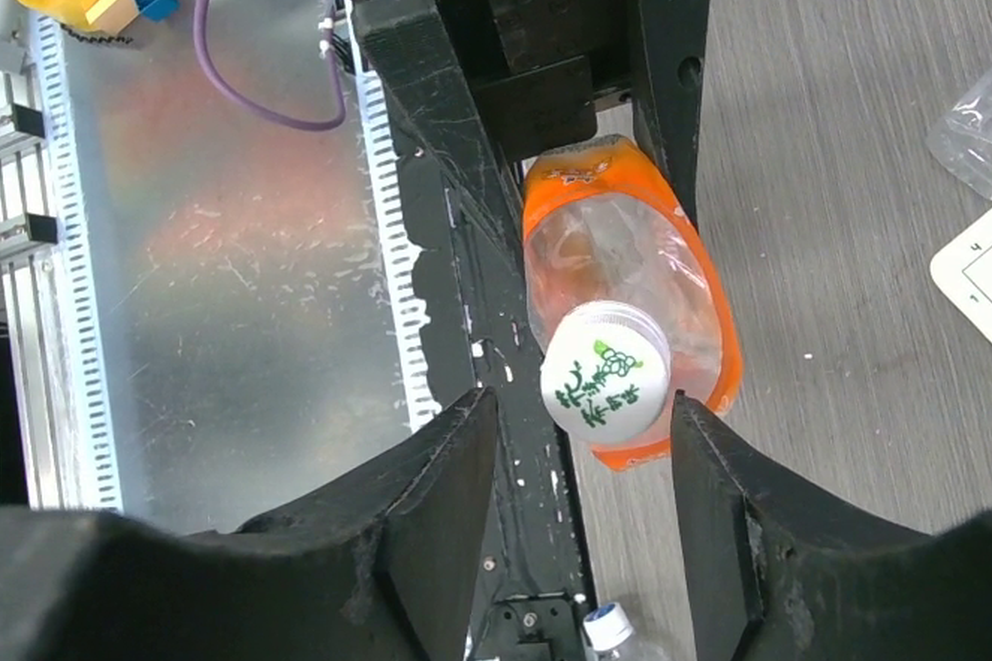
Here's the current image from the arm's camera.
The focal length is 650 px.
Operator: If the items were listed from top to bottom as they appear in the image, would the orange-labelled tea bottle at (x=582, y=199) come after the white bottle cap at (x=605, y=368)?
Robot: no
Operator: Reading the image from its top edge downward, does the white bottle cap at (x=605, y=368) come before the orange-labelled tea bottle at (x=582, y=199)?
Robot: no
